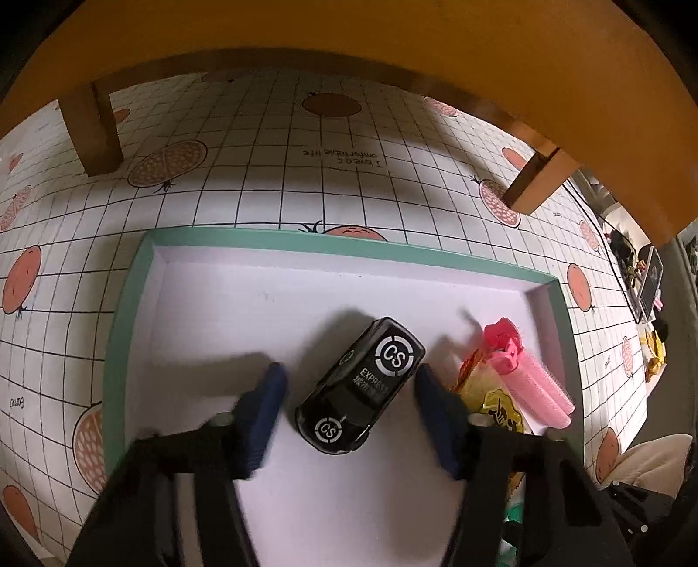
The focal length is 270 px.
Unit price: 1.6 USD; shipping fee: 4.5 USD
Question: Is the spot near (x=532, y=375) at a shallower depth than the spot near (x=131, y=305)?
Answer: Nope.

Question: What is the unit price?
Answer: The unit price is 1.6 USD.

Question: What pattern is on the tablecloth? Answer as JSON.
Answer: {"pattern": "grid lines with fruit"}

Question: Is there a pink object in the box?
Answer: Yes, there is.

Question: What's the depth to the yellow snack packet near (x=493, y=393)?
Answer: Around 4.8 in.

Question: Less than 6 in from the camera: is that where the black toy car near (x=362, y=386) is?
Answer: Yep.

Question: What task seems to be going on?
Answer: The gripper seems to be picking up or placing an object in a shallow box.

